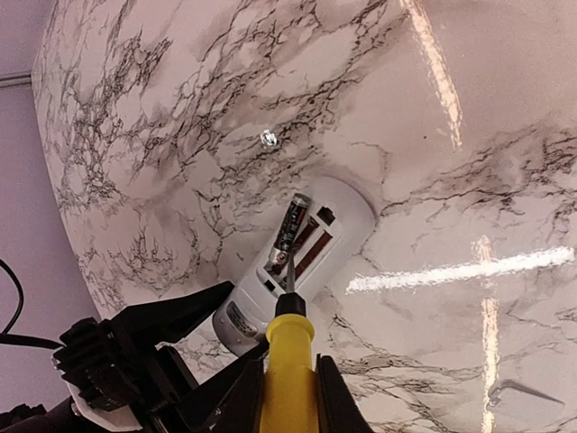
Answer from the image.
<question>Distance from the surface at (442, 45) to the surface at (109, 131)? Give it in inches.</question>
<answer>13.9</answer>
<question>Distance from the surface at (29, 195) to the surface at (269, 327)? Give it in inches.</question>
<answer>29.7</answer>
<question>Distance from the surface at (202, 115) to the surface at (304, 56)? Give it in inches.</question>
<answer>3.9</answer>
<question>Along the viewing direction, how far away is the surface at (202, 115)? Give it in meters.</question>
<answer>0.230</answer>
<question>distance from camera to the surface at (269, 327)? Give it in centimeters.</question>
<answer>11.5</answer>
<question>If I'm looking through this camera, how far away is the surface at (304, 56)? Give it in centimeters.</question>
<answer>16.9</answer>
